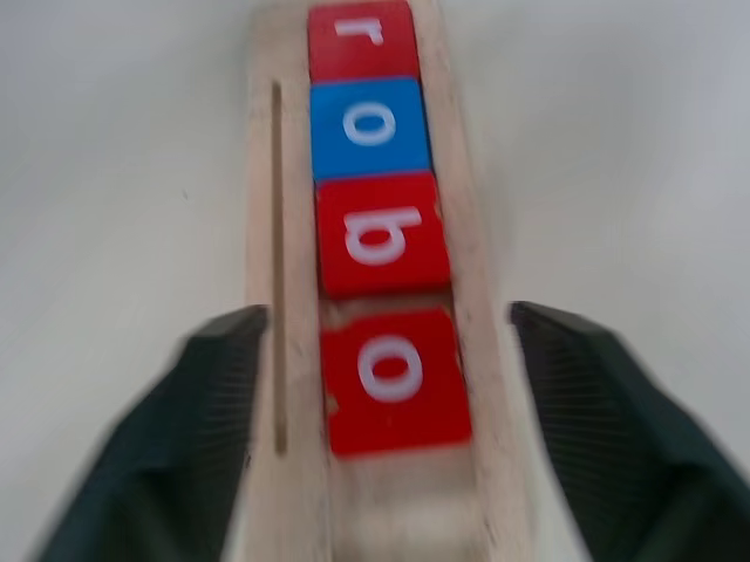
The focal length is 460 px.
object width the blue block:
30 mm
